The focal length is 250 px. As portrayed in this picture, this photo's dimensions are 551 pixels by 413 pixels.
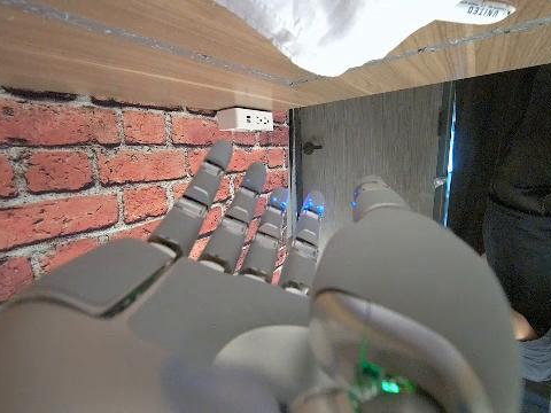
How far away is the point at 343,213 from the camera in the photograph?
74.53 inches

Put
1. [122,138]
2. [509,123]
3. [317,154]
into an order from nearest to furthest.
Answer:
[122,138]
[509,123]
[317,154]

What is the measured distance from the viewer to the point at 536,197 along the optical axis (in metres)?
1.00

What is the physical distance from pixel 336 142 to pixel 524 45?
150.1 cm

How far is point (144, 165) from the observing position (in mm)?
521

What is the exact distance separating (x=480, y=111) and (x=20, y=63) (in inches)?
67.03

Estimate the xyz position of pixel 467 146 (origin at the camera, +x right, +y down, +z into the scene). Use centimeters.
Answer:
(102.7, -29.6, 137.6)

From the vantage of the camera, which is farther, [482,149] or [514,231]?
[482,149]

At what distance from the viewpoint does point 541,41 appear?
306 millimetres

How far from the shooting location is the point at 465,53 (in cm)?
33.0

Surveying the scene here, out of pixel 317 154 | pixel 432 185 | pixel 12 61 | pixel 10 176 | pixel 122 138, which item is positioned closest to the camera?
pixel 12 61

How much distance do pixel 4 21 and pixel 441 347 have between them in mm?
323

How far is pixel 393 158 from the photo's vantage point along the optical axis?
1593 millimetres

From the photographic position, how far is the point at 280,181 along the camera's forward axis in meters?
0.90

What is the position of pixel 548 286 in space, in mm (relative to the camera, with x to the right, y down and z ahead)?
(1071, 291, 997)

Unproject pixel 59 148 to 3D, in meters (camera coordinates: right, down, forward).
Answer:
(-0.347, -0.086, 0.413)

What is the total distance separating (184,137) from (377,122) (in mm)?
1354

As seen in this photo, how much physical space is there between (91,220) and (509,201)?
1.48 m

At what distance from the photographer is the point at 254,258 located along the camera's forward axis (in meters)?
0.13

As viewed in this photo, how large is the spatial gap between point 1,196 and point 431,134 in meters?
1.70

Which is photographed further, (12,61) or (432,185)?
(432,185)

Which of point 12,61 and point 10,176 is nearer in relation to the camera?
point 12,61

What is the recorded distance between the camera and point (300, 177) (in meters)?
2.02
